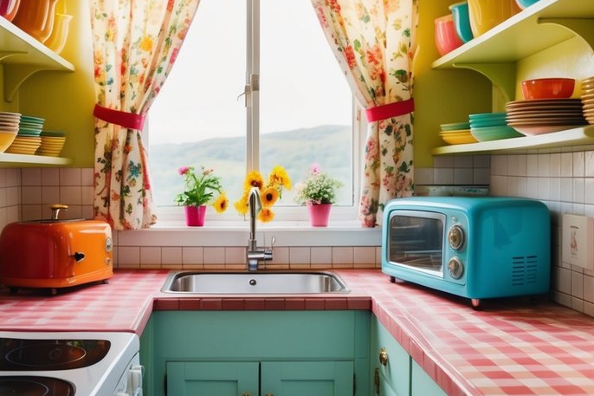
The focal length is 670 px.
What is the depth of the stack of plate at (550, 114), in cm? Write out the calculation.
Edge pixels: (506, 118), (583, 114)
Physical size ≈ 18.9 cm
Size in the image = √((583 − 506)² + (118 − 114)²) = 77 px
Distance from the camera = focal length × physical size ÷ size in the image = 670 × 18.9 ÷ 77 = 164.5 cm
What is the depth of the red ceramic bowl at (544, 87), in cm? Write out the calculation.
Edge pixels: (521, 90), (575, 87)
Physical size ≈ 13.5 cm
Size in the image = √((575 − 521)² + (90 − 87)²) = 54 px
Distance from the camera = focal length × physical size ÷ size in the image = 670 × 13.5 ÷ 54 = 167.5 cm
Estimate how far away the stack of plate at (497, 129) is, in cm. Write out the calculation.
Edge pixels: (472, 136), (516, 130)
Physical size ≈ 13.9 cm
Size in the image = √((516 − 472)² + (136 − 130)²) = 44 px
Distance from the camera = focal length × physical size ÷ size in the image = 670 × 13.9 ÷ 44 = 211.7 cm
